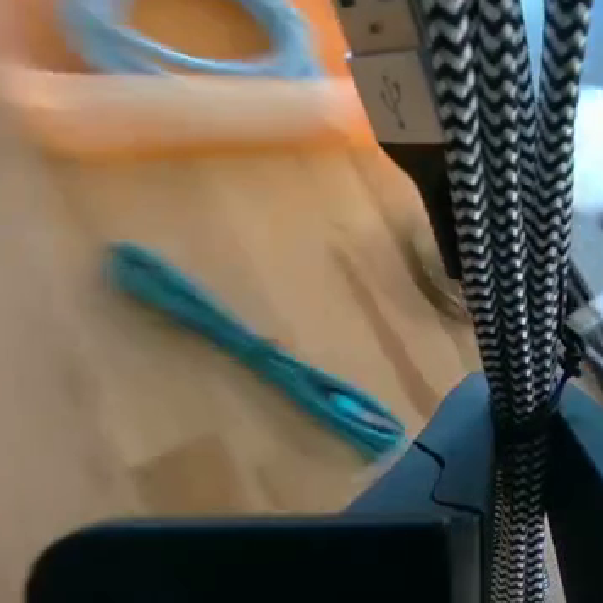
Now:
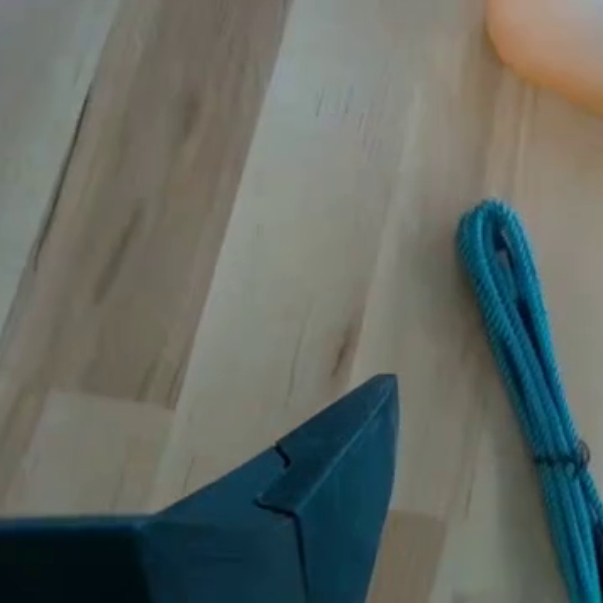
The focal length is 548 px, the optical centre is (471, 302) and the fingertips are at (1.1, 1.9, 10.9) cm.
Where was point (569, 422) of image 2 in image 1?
[249, 332]
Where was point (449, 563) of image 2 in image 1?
[240, 454]
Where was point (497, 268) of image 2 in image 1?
[146, 277]
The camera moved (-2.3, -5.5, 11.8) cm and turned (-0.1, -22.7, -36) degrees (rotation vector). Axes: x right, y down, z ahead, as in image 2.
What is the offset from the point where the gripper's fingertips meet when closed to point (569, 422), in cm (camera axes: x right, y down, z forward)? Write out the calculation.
In image 1: (249, 332)
Lens distortion: small
Corrected for the turn = (249, 332) rotated by (0.1, 22.7, 36) degrees = (487, 266)
Shift in y = 266 - 422 = -156 px
Pixels from centre = 266 - 302 = -36 px
Depth = (focal length * move down - pixels from centre * move ahead) / shift = (548 * (-5.5) - (-36) * 11.8) / (-156) = (-3014 - (-424.8)) / (-156) = -2589.2 / (-156) = 16.6 cm
Right of the camera = (x - centre x) * depth / focal length = (569 - 471) * 16.6 / 548 = 3.0 cm
Down from the camera = (y - centre y) * depth / focal length = (422 - 302) * 16.6 / 548 = 3.6 cm
Offset = (right, down, depth) - fingertips = (3.0, 3.6, 16.6) - (1.1, 1.9, 10.9) = (1.9, 1.7, 5.7) cm
Between the fingers? no
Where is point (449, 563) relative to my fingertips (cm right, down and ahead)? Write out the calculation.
In image 1: (240, 454)
Lens distortion: small
Corrected for the turn = (240, 454) rotated by (0.1, 22.7, 36) degrees = (418, 352)
Shift in y = 352 - 563 = -211 px
Pixels from centre = 352 - 302 = 50 px
Depth = (focal length * move down - pixels from centre * move ahead) / shift = (548 * (-5.5) - 50 * 11.8) / (-211) = (-3014 - 590) / (-211) = -3604 / (-211) = 17.1 cm
Right of the camera = (x - centre x) * depth / focal length = (449 - 471) * 17.1 / 548 = -0.7 cm
Down from the camera = (y - centre y) * depth / focal length = (563 - 302) * 17.1 / 548 = 8.1 cm
Offset = (right, down, depth) - fingertips = (-0.7, 8.1, 17.1) - (1.1, 1.9, 10.9) = (-1.8, 6.2, 6.2) cm
Between the fingers? no
